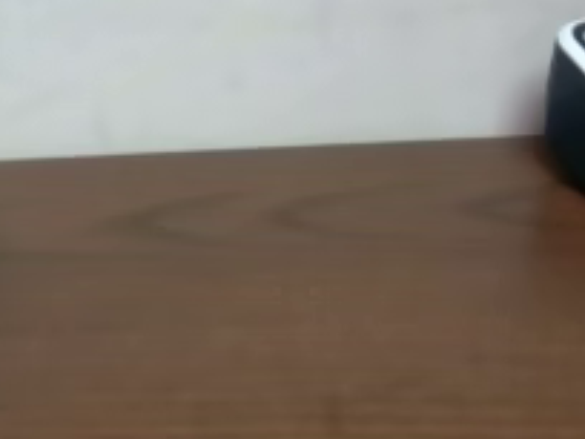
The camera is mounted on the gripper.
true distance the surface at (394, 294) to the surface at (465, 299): 3.5 cm
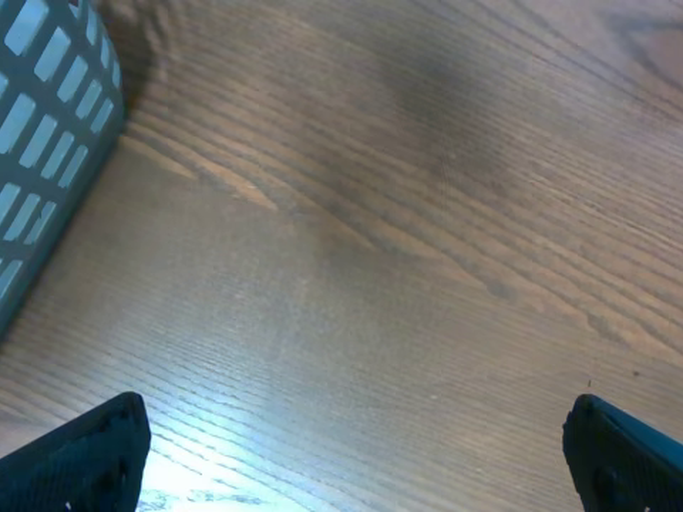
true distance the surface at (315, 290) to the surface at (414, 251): 7.7 cm
